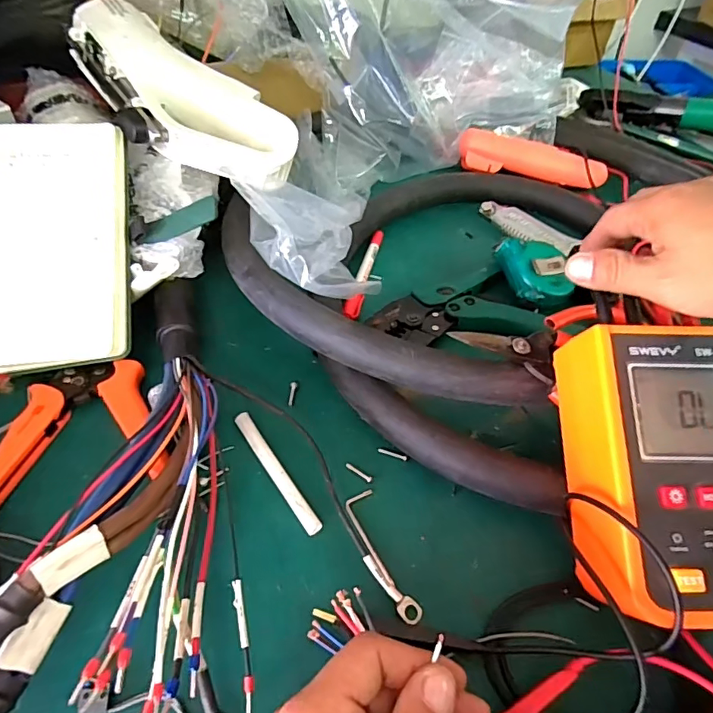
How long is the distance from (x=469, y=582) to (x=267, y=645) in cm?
12.4

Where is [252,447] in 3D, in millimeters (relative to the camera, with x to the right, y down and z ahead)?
(-75, 65, 349)

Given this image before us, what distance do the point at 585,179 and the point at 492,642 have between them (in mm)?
480

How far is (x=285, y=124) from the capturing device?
1.511 ft

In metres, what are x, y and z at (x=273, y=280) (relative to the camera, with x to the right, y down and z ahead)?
(-0.065, -0.059, 0.380)

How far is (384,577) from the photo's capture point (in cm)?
29.5

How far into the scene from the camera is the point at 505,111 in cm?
62.6

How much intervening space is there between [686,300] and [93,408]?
39.8cm

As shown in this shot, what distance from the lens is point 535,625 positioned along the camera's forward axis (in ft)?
0.940

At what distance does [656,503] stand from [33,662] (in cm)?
31.9

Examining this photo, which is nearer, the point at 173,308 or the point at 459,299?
the point at 173,308

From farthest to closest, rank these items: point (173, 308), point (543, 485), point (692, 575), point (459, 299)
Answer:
1. point (459, 299)
2. point (173, 308)
3. point (543, 485)
4. point (692, 575)

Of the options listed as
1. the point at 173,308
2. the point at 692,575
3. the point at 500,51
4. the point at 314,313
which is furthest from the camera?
the point at 500,51

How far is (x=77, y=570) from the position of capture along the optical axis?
0.240 metres

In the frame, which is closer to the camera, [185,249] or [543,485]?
[543,485]

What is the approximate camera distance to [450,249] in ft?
1.730

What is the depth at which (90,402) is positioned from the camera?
0.370m

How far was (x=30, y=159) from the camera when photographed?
1.308 ft

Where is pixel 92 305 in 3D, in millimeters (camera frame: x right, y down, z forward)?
(-201, -39, 372)

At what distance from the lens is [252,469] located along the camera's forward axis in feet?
1.125

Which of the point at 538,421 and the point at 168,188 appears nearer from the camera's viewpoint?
the point at 538,421

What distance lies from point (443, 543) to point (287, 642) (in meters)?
0.111

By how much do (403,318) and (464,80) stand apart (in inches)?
12.97
